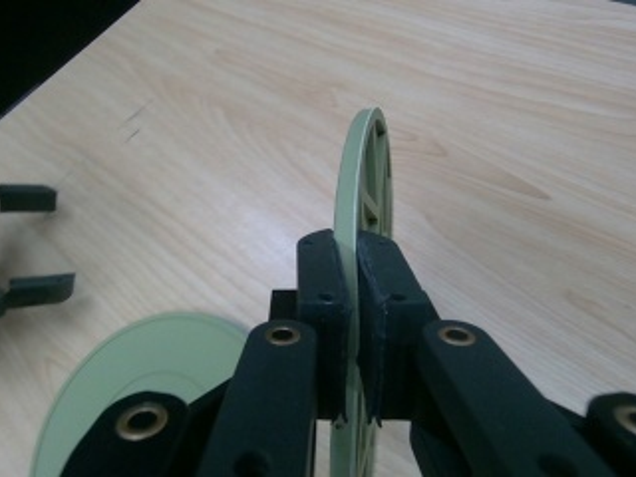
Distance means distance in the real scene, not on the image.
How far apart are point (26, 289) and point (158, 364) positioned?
3.95 inches

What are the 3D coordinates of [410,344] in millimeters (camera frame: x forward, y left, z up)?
(77, -16, -19)

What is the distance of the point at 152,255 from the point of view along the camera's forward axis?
31.7 cm

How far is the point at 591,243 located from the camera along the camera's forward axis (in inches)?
10.01

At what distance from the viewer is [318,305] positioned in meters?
0.08

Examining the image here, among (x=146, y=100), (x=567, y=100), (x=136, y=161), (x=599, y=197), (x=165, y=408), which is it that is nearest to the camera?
(x=165, y=408)

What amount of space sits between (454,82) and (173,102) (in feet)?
0.80

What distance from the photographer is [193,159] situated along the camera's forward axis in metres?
0.35

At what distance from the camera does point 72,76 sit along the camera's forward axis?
17.74 inches

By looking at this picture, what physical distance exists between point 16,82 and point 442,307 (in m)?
0.81

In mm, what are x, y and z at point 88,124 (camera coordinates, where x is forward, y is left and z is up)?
(407, 221, 110)

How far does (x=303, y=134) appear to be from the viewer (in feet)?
1.12

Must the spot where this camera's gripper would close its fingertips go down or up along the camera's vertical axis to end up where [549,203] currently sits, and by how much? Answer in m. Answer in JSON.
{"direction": "up", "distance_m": 0.028}

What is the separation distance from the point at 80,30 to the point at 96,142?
0.45 meters

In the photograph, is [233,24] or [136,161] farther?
[233,24]

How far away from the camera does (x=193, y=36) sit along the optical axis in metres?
0.44

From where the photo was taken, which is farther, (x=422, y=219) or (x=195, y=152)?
(x=195, y=152)

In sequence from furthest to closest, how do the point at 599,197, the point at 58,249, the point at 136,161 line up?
the point at 136,161
the point at 58,249
the point at 599,197

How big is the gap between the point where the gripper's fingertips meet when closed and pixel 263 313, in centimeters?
17.3

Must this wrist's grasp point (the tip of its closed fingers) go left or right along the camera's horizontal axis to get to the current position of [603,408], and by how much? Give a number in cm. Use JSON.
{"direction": "right", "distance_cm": 3.2}

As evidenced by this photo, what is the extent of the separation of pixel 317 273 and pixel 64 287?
0.859 ft

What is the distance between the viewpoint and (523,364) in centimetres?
23.1

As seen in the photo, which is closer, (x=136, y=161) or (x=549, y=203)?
(x=549, y=203)

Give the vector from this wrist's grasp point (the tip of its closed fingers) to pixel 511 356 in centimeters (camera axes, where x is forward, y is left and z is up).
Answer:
(12.2, -9.8, -5.7)

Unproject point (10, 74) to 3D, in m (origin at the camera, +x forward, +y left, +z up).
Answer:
(0.710, 0.520, 0.278)

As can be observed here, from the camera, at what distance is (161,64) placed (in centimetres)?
42.6

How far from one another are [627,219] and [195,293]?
0.27 m
